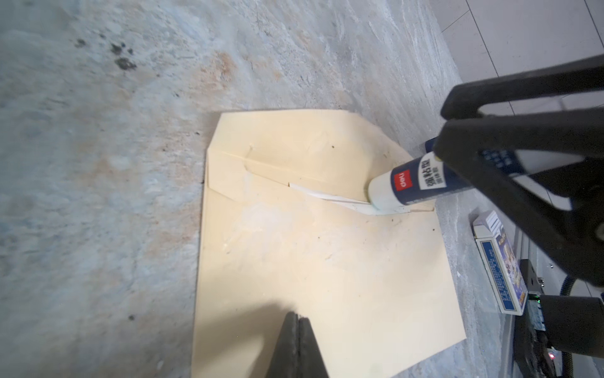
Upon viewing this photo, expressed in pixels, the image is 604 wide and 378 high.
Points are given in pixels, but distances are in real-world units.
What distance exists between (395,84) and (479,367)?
0.278 metres

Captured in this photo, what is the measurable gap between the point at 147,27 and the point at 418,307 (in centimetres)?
23.0

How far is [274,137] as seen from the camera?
0.116 m

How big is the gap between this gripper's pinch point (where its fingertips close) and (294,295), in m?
0.012

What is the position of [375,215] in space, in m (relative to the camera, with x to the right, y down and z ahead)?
(0.061, 0.010, 0.153)

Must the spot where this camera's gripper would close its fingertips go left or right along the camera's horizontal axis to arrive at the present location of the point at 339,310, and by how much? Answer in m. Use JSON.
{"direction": "right", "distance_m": 0.027}

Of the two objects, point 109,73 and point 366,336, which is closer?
point 109,73

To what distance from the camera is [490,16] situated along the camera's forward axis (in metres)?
0.439

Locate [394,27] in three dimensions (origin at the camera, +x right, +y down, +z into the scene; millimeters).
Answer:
(137, -216, 280)

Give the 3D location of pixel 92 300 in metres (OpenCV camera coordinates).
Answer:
(-0.062, 0.029, 0.066)

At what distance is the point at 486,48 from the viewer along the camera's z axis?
45.8 cm

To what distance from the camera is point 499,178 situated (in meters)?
0.090

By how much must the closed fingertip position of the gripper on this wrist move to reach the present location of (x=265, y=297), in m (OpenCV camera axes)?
(-0.011, -0.011, 0.001)

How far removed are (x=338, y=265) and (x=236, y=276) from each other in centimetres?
6.1

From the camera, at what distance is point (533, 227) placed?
0.090 m

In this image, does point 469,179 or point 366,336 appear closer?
point 469,179

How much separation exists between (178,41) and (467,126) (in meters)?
0.136

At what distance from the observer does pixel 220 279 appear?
87 mm

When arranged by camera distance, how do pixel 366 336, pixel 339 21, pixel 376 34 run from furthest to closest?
pixel 376 34 > pixel 339 21 > pixel 366 336

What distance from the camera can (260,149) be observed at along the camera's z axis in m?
0.110

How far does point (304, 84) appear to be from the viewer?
5.83 inches

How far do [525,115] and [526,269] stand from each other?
36.4 centimetres

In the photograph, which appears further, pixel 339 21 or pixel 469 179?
pixel 339 21

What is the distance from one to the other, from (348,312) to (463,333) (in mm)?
156

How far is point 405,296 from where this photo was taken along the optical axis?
0.154 m

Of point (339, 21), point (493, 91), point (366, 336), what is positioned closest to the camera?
point (493, 91)

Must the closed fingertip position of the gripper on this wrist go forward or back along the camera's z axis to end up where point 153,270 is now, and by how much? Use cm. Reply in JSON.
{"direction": "back", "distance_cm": 1.9}
